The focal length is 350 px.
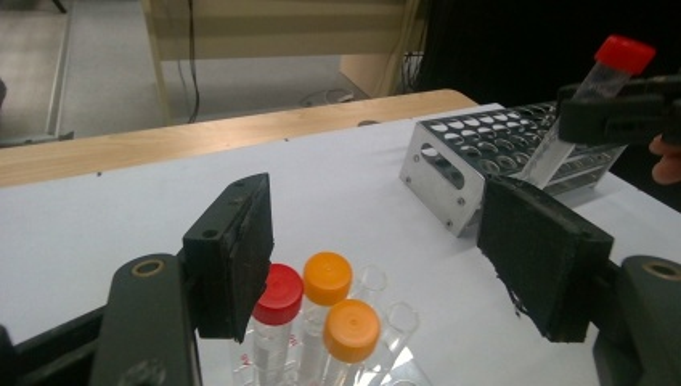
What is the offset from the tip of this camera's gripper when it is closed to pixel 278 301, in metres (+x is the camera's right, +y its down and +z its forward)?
(-0.032, 0.037, 0.013)

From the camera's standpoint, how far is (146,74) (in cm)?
199.4

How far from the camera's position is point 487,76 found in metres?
1.300

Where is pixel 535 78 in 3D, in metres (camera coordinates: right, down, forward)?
(0.642, -0.377, 1.138)

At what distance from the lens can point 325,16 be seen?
60.67 inches

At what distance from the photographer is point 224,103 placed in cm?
187.6

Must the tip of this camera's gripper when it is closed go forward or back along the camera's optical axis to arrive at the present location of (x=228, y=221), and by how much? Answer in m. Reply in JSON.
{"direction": "back", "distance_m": 0.035}

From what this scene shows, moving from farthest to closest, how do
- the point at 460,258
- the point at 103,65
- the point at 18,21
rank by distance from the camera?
the point at 18,21, the point at 103,65, the point at 460,258

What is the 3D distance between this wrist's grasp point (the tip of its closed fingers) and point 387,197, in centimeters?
26.7

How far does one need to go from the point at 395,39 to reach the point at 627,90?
1715mm

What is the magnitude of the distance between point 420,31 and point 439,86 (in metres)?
0.400

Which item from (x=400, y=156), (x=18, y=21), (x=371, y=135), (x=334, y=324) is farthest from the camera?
(x=18, y=21)

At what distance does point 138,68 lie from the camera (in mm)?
2038

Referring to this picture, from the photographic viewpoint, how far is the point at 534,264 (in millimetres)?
80

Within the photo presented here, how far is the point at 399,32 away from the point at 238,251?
1851 millimetres

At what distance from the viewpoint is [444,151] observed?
33.5cm

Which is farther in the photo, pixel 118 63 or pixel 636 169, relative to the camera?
pixel 118 63

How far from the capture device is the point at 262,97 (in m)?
1.990

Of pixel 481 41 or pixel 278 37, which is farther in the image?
pixel 278 37

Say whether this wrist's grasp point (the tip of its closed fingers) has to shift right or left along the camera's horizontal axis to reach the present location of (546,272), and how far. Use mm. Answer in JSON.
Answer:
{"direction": "right", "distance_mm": 35}

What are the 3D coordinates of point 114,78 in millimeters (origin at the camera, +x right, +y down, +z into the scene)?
(-1242, -634, 1908)

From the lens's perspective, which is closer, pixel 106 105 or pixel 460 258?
pixel 460 258

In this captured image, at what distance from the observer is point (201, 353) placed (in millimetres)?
228

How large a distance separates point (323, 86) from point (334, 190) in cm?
196.9

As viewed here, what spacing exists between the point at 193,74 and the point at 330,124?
3.622 ft

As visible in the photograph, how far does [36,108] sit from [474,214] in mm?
2003

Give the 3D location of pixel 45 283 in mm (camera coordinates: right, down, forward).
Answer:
(-211, 65, 248)
